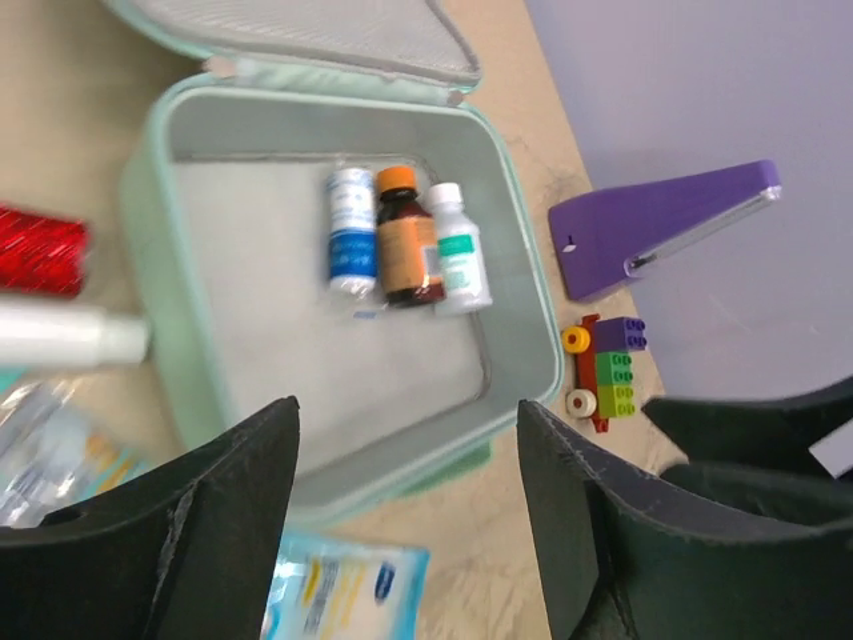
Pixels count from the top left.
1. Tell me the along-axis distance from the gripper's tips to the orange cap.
247 mm
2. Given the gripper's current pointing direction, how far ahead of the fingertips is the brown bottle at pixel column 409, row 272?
185 mm
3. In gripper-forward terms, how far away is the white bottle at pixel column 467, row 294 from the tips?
194 mm
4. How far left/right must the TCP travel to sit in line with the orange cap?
left: 19 mm
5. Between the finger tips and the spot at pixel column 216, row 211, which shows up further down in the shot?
the finger tips
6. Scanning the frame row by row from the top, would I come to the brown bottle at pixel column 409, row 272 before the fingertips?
yes
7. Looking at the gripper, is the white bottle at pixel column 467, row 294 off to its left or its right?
right
